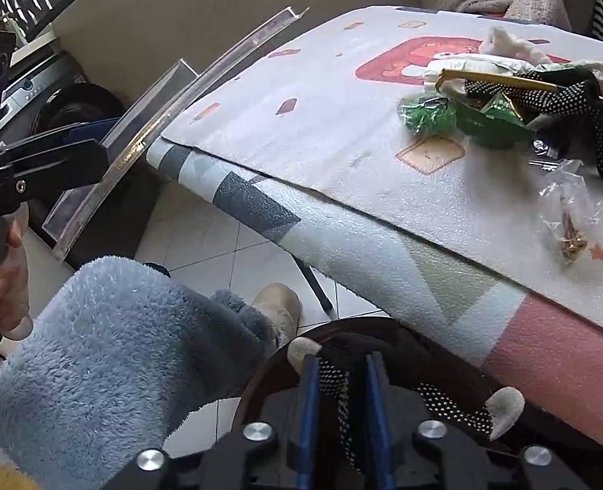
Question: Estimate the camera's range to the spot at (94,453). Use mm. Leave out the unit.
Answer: 208

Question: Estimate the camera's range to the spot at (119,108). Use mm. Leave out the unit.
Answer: 1115

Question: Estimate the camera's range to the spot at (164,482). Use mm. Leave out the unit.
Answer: 58

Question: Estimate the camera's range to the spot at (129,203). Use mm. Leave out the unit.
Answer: 1286

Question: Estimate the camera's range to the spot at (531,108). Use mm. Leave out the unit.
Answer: 196

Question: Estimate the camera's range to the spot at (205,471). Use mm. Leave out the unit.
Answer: 61

